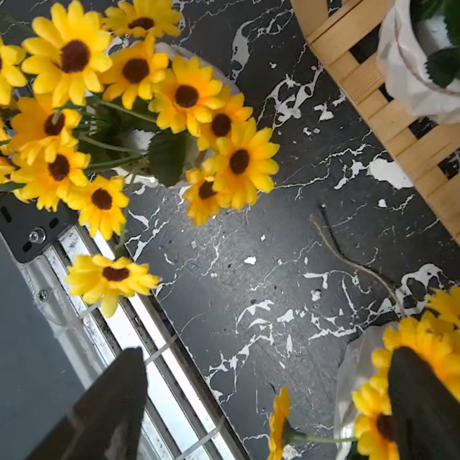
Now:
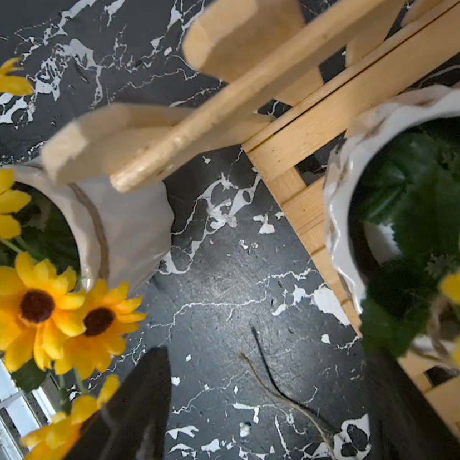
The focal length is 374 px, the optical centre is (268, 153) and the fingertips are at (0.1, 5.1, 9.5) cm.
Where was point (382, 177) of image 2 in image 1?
out of view
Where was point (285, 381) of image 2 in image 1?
[349, 247]
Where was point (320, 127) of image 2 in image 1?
[370, 14]
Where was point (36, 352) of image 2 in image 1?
[188, 124]
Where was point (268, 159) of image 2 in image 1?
[327, 47]
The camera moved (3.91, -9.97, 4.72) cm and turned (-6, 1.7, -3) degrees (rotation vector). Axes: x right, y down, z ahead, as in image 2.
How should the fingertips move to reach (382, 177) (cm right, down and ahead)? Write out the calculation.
In image 1: out of view, so can't triangulate
Depth ≈ 12.8 cm
Right of the camera = (x - centre x) * depth / focal length = (382 - 268) * 12.8 / 374 = 3.9 cm
Down from the camera = (y - centre y) * depth / focal length = (177 - 153) * 12.8 / 374 = 0.8 cm
From the fingertips = (right, down, depth) - fingertips = (3.9, 0.8, 12.8) - (0.1, 5.1, 9.5) = (3.8, -4.3, 3.3) cm
Between the fingers? no
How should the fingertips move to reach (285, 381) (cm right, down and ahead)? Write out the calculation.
In image 1: (349, 247)
Lens distortion: small
Without the rotation = (349, 247) rotated by (6, -1.7, 3) degrees = (332, 210)
Shift in y = 210 - 381 = -171 px
Pixels from centre = 210 - 153 = 57 px
Depth = (focal length * move down - pixels from centre * move ahead) / shift = (374 * (-9.97) - 57 * 4.72) / (-171) = (-3728.78 - 269.04) / (-171) = -3997.82 / (-171) = 23.4 cm
Right of the camera ≈ 1.1 cm
Down from the camera ≈ 13.3 cm
From the fingertips = (right, down, depth) - fingertips = (1.1, 13.3, 23.4) - (0.1, 5.1, 9.5) = (1.0, 8.2, 13.9) cm
Between the fingers? no
